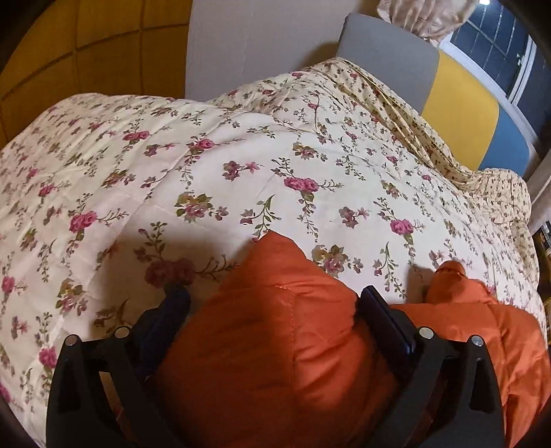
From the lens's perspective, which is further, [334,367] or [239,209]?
[239,209]

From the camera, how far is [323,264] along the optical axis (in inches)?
5.55

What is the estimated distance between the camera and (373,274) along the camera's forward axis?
0.144 meters

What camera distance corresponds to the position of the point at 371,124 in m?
0.639

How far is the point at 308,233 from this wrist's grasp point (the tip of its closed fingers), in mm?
46

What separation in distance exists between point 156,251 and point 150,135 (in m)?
0.145

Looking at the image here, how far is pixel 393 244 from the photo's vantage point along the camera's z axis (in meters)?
0.163

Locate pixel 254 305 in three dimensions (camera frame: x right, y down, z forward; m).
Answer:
(-0.010, 0.033, 0.090)

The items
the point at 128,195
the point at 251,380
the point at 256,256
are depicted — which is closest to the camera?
the point at 251,380

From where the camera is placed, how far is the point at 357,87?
595mm

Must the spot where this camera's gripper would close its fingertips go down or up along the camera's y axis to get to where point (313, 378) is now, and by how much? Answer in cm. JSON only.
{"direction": "down", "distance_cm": 2.6}

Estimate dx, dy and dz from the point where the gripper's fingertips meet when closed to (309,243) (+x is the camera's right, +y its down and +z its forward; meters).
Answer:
(0.024, -0.026, 0.017)

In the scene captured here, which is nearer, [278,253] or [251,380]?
[251,380]

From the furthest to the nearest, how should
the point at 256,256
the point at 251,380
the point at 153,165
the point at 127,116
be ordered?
the point at 127,116, the point at 153,165, the point at 256,256, the point at 251,380

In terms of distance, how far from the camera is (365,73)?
1.844ft

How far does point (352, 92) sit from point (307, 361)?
804mm

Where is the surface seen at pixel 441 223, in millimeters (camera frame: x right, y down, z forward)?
(203, -8, 204)

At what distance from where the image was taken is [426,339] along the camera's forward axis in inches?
2.35

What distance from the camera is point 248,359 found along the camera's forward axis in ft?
0.238

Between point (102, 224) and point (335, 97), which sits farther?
point (335, 97)

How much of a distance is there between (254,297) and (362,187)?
16.0 centimetres

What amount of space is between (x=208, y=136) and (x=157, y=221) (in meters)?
0.107

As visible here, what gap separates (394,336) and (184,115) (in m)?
0.281

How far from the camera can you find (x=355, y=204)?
0.181 m

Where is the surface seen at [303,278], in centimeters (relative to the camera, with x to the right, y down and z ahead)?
(1.4, 2.5, 10.5)

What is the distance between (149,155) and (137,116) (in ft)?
0.349

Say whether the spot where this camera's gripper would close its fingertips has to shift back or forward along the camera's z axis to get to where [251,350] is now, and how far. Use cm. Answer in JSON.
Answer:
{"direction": "back", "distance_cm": 5.5}
